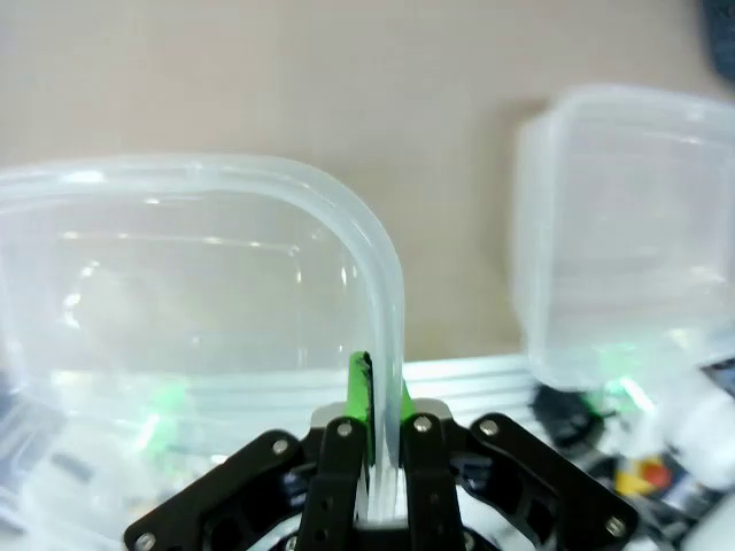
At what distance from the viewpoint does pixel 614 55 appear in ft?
0.896

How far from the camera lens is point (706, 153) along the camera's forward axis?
0.302 metres

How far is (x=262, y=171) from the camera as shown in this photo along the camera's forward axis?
294mm

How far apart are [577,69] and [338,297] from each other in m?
0.268

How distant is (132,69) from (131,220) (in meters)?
0.127

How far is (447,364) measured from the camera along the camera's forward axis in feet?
1.204

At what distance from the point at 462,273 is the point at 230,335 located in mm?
194

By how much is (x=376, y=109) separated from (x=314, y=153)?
5.7cm

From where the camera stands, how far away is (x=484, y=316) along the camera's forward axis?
0.352 metres

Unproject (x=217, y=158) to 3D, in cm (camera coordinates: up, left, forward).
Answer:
(9.5, 11.5, 29.5)

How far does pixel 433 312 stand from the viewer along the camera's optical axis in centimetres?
34.9

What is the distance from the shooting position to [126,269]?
0.296 metres

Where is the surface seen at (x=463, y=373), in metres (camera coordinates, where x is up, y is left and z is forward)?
(-0.083, -0.087, 0.370)

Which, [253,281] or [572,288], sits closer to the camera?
[253,281]

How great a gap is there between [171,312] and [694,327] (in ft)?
1.750

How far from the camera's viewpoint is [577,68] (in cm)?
27.8

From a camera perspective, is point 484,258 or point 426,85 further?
point 484,258

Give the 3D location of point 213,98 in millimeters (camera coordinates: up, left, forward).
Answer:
(142, 119, 282)

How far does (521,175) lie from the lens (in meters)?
0.310

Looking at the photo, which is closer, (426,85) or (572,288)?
(426,85)

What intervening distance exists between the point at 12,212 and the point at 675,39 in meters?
0.637
